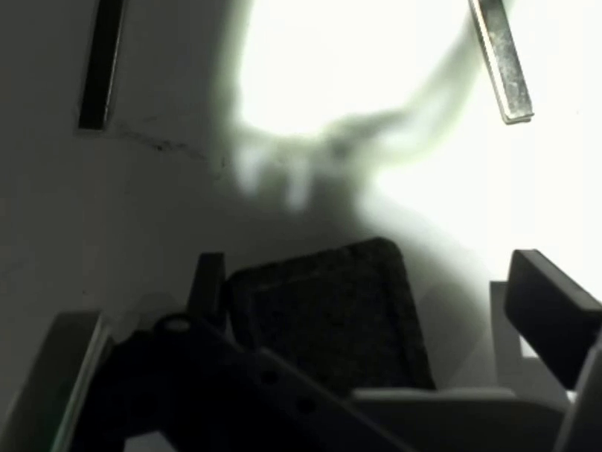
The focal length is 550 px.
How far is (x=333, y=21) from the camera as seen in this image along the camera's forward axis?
19.5 cm

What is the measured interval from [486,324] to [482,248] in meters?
0.02

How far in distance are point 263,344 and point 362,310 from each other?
0.03m

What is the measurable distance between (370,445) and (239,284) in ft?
0.33

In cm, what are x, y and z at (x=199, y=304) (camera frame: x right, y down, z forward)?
(-2.4, 1.8, 12.6)

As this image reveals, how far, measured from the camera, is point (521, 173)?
184 millimetres

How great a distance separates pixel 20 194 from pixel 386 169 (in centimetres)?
12.7

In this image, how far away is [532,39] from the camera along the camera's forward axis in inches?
7.58

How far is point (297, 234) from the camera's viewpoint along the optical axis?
0.592 ft

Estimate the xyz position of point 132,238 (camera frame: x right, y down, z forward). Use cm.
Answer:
(-5.7, 0.4, 18.1)

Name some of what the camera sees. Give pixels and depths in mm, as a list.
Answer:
- white board (20,194): 185 mm

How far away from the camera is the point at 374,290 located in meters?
0.17

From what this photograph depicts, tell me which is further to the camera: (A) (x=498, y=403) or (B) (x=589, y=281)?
(B) (x=589, y=281)

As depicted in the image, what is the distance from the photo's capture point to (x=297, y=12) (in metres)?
0.20

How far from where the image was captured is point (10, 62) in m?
0.19

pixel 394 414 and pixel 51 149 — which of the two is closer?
pixel 394 414

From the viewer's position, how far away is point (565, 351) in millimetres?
136

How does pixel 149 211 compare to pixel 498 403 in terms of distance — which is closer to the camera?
pixel 498 403
